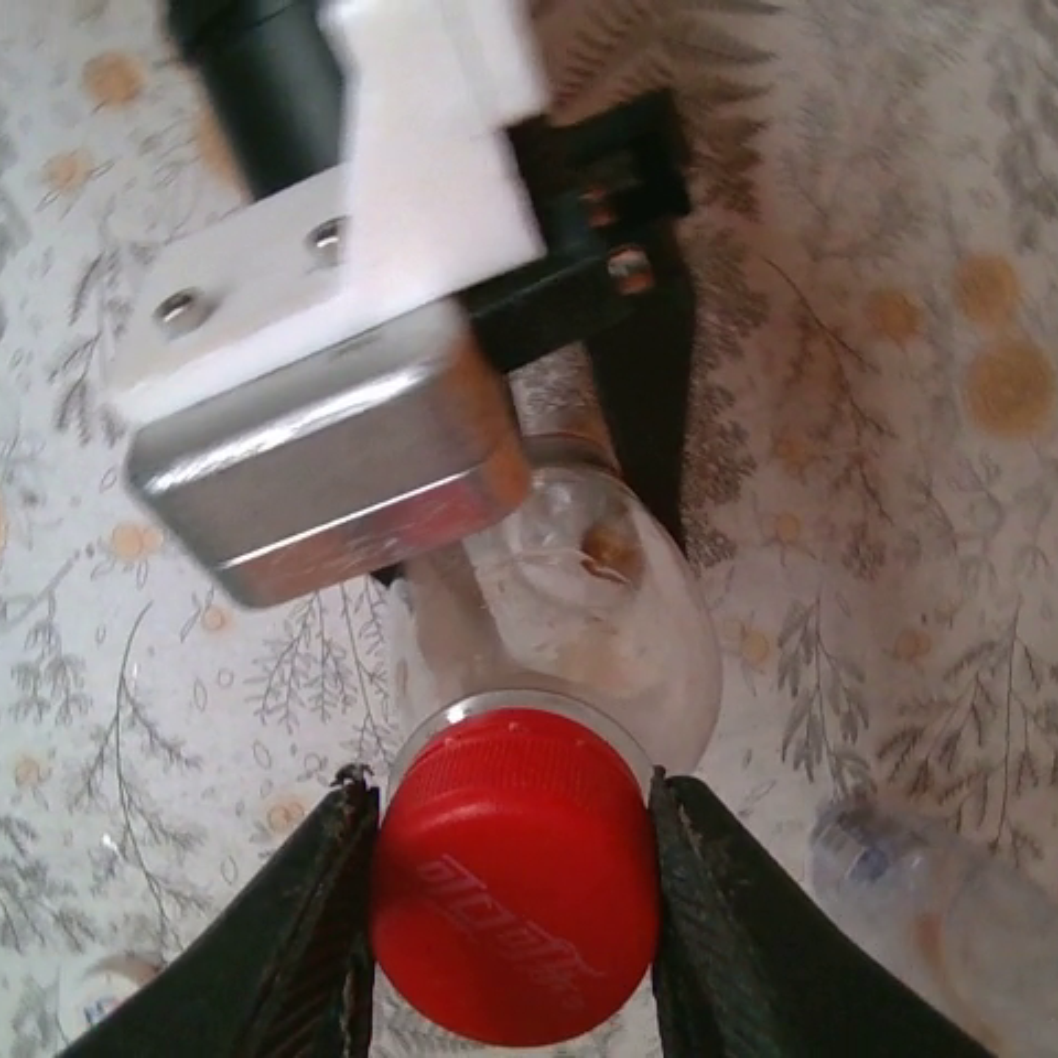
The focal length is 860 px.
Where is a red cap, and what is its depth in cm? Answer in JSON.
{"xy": [514, 913], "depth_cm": 8.6}
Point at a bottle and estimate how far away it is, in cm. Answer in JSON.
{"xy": [1032, 975], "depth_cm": 21.1}
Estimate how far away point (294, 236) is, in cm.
10.2
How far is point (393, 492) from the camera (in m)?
0.093
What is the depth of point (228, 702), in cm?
31.8
